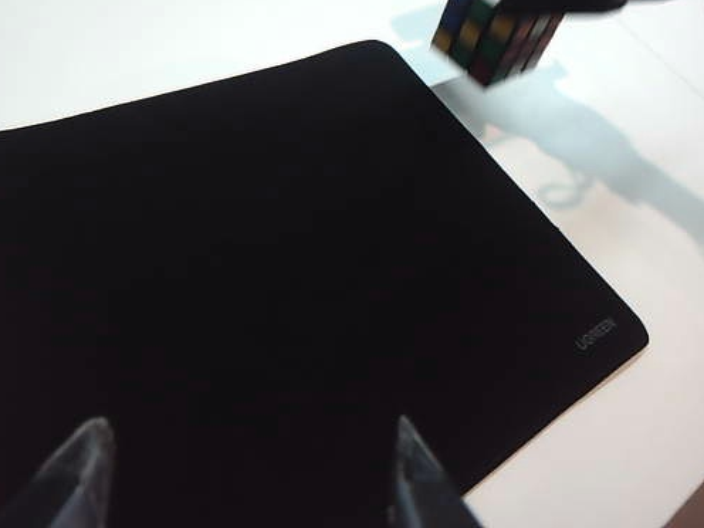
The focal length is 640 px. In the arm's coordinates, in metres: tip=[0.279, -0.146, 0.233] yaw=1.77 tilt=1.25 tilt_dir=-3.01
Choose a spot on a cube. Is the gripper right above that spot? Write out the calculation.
Cube: pixel (496, 22)
Spot straight below the gripper: below the picture
Offset right in the picture ≈ 0.153 m
Offset up in the picture ≈ 0.332 m
Picture right, in the arm's axes = (cos(yaw), sin(yaw)) = (cos(1.77), sin(1.77)) = (-0.198, 0.980)
Picture up, in the arm's axes = (-sin(yaw), cos(yaw)) = (-0.980, -0.198)
Move = offset right * picture right + offset up * picture up = 0.153 * (-0.198, 0.980) + 0.332 * (-0.980, -0.198) = (-0.356, 0.084) m
New position = tip + move = (0.279, -0.146) + (-0.356, 0.084) = (-0.077, -0.062) m
Length of the move = sqrt((-0.356)^2 + 0.084^2) = 0.366 m
Lined up (within 0.02 m)? 0.366 >= 0.02, so no
